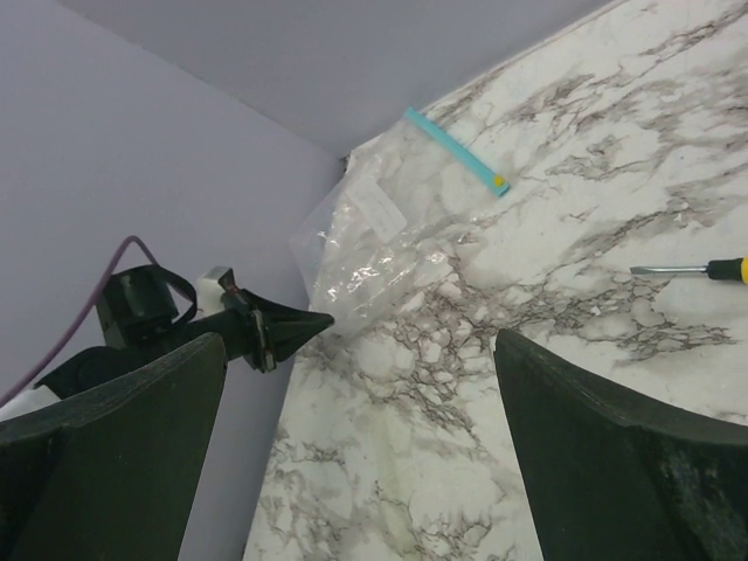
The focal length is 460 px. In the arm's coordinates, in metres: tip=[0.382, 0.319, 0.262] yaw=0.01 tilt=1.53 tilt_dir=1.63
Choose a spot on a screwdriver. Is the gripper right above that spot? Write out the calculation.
Screwdriver: at (726, 269)
Spot straight below the gripper: (674, 465)
Gap right in the picture ≈ 0.074 m
Gap up in the picture ≈ 0.096 m
Picture right, in the arm's axes = (cos(yaw), sin(yaw)) = (cos(0.01), sin(0.01)) = (1.000, 0.010)
Picture up, in the arm's axes = (-sin(yaw), cos(yaw)) = (-0.010, 1.000)
Move = gap right × picture right + gap up × picture up = 0.074 × (1.000, 0.010) + 0.096 × (-0.010, 1.000) = (0.073, 0.097) m
New position = tip + move = (0.382, 0.319) + (0.073, 0.097) = (0.455, 0.416) m
Distance to move = √(0.073² + 0.097²) = 0.121 m
Lined up (within 0.02 m)? 0.121 ≥ 0.02, so no
